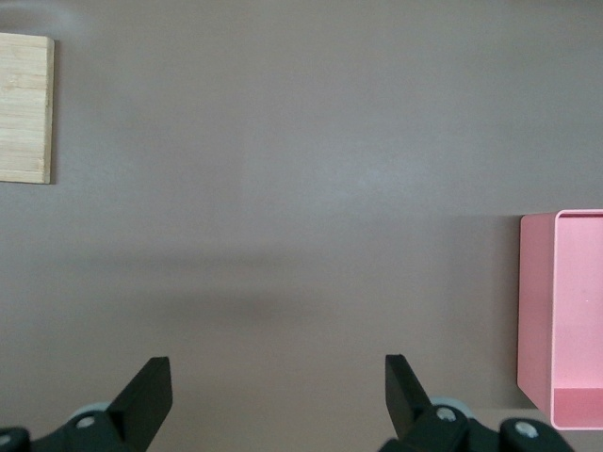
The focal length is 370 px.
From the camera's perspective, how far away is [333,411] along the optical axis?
2.088ft

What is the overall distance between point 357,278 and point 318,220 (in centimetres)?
11.8

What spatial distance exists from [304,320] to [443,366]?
254mm

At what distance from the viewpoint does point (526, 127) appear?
60.6cm

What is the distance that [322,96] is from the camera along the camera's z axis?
23.92 inches

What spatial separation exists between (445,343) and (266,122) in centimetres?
48.6

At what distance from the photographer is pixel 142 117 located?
0.61 m

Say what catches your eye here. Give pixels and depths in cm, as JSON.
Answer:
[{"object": "bin", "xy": [537, 312], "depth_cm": 56.4}, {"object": "board", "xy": [24, 109], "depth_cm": 59.9}]

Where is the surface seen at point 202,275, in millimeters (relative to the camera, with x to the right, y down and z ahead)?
(-175, 82, 627)

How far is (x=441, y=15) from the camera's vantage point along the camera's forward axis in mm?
598

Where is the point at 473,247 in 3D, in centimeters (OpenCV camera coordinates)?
(28.9, 3.4, 61.9)

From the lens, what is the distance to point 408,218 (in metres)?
0.62

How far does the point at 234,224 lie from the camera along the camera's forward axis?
2.038ft

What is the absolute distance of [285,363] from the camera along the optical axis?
2.077 feet

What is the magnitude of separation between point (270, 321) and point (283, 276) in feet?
0.27
